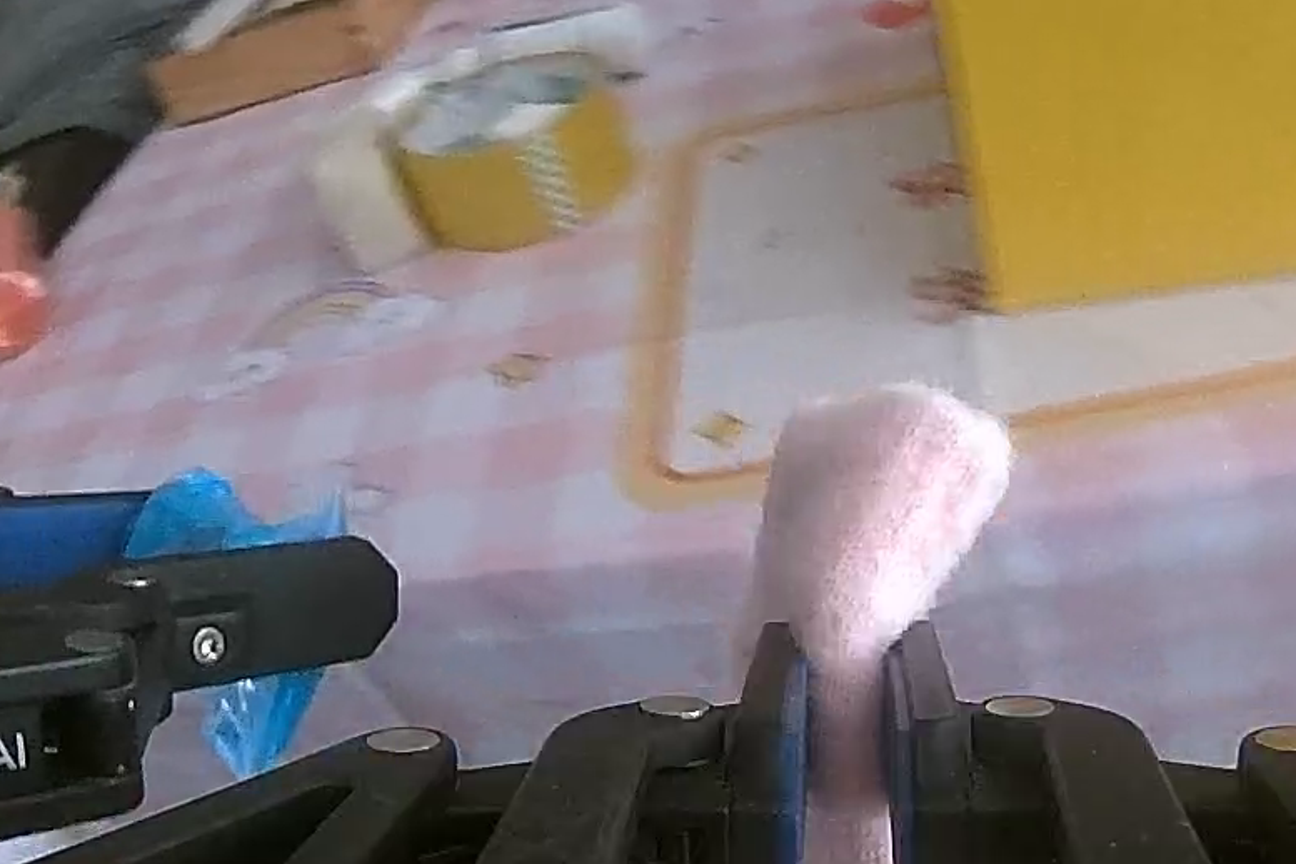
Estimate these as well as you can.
If the camera had to face the bottle at (0, 271) squarely, which way would it rotate, left or right? Answer: Left.
In a horizontally flipped copy of this image, which side of the bottle at (0, 271) would the yellow tape roll be on, left or right? Answer: Left.
Which vertical edge of the frame is the closest one to the soft pink fleece cloth at (879, 496), left or right? Answer: Right.
With pixel columns counted from the left edge, is the soft pink fleece cloth at (879, 496)'s column minus the centre column negative or positive? Answer: Positive.
